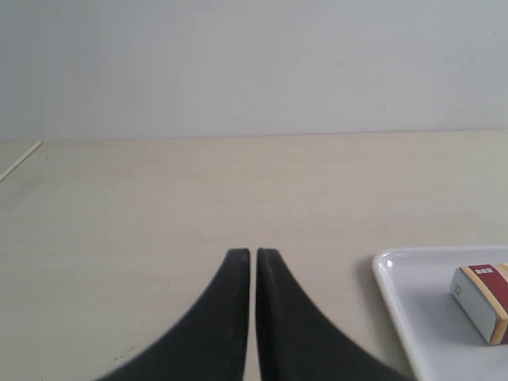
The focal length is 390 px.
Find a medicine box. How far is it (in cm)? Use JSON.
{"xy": [482, 301], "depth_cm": 30.9}
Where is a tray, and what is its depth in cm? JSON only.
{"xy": [405, 305], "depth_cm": 35.2}
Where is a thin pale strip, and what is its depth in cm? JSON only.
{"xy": [20, 160], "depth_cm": 64.0}
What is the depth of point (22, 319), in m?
0.355
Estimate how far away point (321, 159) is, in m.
0.611
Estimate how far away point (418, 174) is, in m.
0.561
